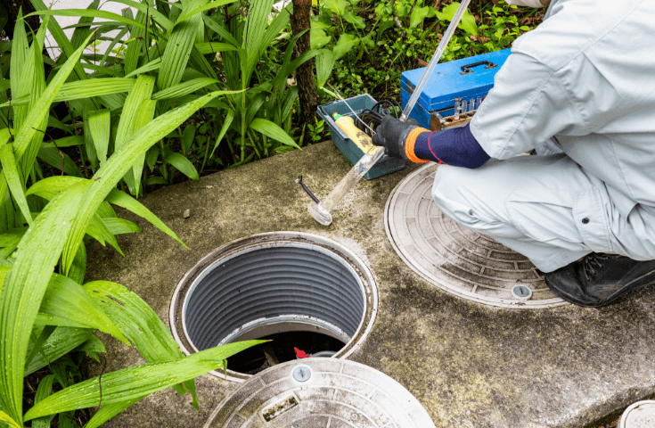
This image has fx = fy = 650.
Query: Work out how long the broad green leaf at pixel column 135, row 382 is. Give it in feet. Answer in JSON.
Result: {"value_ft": 1.4}
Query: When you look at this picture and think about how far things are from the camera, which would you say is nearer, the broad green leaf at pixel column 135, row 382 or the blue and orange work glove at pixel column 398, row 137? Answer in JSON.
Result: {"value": "broad green leaf"}
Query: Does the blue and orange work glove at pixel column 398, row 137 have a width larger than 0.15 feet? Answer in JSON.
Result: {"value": true}
